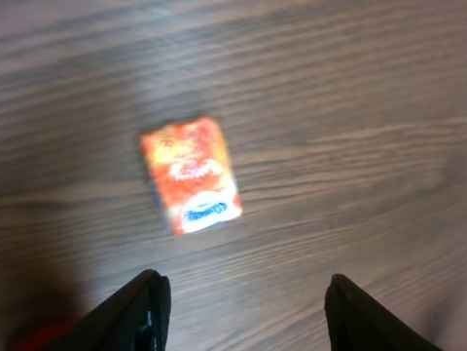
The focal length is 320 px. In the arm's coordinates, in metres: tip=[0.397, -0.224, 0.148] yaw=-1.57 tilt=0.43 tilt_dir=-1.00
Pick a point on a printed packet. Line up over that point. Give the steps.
Printed packet: at (184, 149)
Going straight down, the gripper lands at: (175, 187)
Gap right in the image ≈ 0.006 m
Gap up in the image ≈ 0.024 m
Image right, in the arm's axes = (cos(yaw), sin(yaw)) = (cos(-1.57), sin(-1.57)) = (0.001, -1.000)
Image up, in the arm's axes = (-sin(yaw), cos(yaw)) = (1.000, 0.001)
Move = gap right × image right + gap up × image up = 0.006 × (0.001, -1.000) + 0.024 × (1.000, 0.001) = (0.024, -0.006) m
New position = tip + move = (0.397, -0.224) + (0.024, -0.006) = (0.421, -0.230) m
Length of the move = √(0.024² + (-0.006)²) = 0.025 m
Lined up already (within 0.02 m)? 0.025 ≥ 0.02, so no
